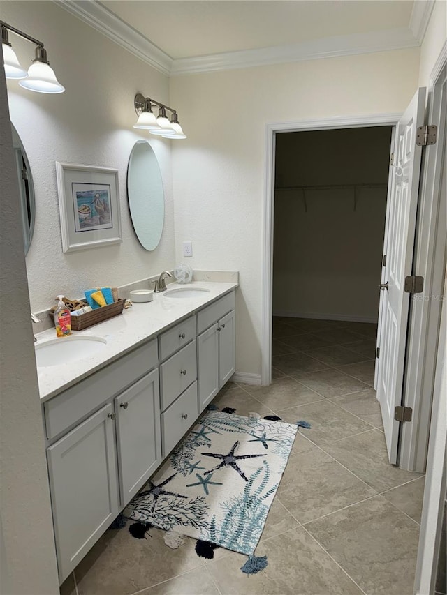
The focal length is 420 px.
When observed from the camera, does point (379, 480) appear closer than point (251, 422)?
Yes

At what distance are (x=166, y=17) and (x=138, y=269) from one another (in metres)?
1.55

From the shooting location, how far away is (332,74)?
9.62 ft

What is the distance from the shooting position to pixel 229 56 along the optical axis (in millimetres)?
3047

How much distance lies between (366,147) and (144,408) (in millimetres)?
4422

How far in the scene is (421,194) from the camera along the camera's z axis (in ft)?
7.11

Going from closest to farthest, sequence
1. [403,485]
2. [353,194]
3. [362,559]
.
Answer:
[362,559] → [403,485] → [353,194]

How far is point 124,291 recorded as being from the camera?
2799 millimetres

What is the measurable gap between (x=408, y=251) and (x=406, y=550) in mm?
1408

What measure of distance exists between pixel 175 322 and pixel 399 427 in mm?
1395

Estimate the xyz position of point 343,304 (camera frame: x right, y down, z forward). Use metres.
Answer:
(1.58, 0.09, 5.55)

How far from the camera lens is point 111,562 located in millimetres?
1788

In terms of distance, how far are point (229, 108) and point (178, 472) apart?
256 centimetres

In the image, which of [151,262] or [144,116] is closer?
[144,116]

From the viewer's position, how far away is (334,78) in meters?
2.94

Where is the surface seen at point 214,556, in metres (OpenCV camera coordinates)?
(-0.04, 1.11, 1.81)

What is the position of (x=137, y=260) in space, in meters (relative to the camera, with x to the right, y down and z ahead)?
(-0.60, -0.26, 2.97)

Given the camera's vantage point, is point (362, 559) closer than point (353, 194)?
Yes

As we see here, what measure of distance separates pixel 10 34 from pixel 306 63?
194cm

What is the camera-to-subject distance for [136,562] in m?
1.79

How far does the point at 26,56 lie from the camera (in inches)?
76.5

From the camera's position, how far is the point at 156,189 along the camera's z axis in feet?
10.4

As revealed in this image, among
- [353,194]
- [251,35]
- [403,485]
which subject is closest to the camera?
[403,485]
